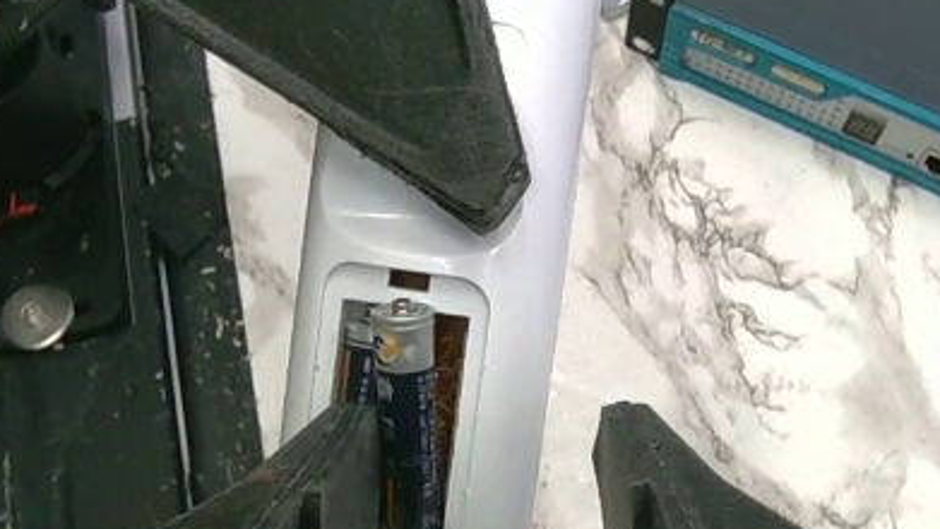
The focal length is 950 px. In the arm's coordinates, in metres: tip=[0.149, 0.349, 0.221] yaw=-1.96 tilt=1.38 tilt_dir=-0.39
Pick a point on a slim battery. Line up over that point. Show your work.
Slim battery: pixel (402, 325)
Where the gripper would land: (489, 425)
Gap right in the image ≈ -0.013 m
Gap up in the image ≈ 0.012 m
Image right, in the arm's axes = (cos(yaw), sin(yaw)) = (cos(-1.96), sin(-1.96)) = (-0.379, -0.925)
Image up, in the arm's axes = (-sin(yaw), cos(yaw)) = (0.925, -0.379)
Move = gap right · image right + gap up · image up = -0.013 · (-0.379, -0.925) + 0.012 · (0.925, -0.379) = (0.016, 0.007) m
New position = tip + move = (0.149, 0.349) + (0.016, 0.007) = (0.165, 0.356) m
Distance to move = √(0.016² + 0.007²) = 0.017 m
Lined up to begin with (within 0.02 m)? 0.017 < 0.02, so yes
